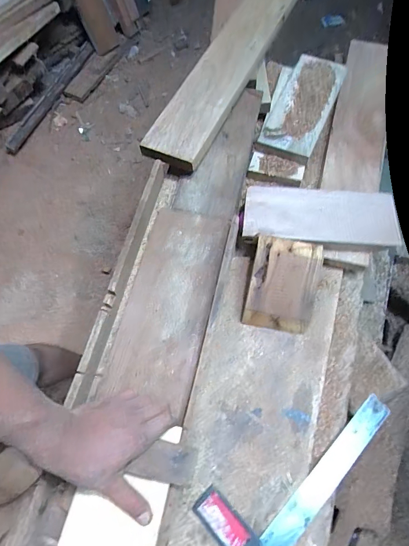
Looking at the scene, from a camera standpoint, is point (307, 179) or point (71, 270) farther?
point (71, 270)

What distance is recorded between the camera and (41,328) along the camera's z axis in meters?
1.212

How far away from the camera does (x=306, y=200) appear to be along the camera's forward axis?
612 millimetres

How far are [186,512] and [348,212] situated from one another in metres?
0.526

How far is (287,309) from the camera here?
549 mm

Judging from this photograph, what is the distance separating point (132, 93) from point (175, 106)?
1170 mm

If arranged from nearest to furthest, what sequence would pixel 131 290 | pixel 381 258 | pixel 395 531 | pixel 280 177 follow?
pixel 131 290, pixel 280 177, pixel 381 258, pixel 395 531

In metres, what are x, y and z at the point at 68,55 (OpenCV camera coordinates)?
(-0.675, -1.076, 1.702)

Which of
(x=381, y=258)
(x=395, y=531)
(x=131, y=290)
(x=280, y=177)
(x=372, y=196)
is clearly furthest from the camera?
(x=395, y=531)

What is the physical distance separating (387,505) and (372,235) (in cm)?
72.7

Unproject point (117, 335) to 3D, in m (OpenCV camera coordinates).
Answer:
(-0.130, 0.095, 0.518)

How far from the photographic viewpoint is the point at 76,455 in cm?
35.5

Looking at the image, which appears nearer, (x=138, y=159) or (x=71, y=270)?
(x=71, y=270)

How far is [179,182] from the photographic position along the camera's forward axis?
635 millimetres

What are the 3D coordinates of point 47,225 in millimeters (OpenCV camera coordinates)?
(-608, -185, 1335)

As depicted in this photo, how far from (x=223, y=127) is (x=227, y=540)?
0.673 m

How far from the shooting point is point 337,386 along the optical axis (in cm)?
55.1

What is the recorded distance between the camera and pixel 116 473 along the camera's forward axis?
380 millimetres

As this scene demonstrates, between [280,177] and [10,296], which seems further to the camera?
[10,296]

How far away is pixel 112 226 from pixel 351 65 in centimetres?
95.5

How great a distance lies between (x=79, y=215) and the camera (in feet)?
4.431

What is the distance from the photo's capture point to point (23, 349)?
2.617ft

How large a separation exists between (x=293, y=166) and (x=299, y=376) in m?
0.400
